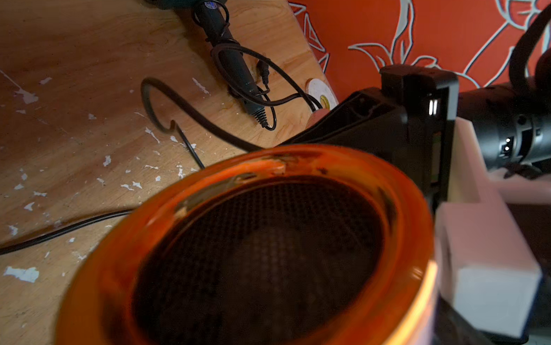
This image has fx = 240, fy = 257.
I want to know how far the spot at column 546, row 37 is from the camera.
roughly 424 millimeters
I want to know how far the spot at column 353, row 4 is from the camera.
roughly 578 millimeters
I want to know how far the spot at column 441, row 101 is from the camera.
roughly 118 millimeters
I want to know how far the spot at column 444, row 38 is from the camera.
roughly 515 millimeters
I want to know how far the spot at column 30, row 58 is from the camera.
roughly 234 millimeters
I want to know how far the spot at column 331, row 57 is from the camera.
roughly 678 millimeters
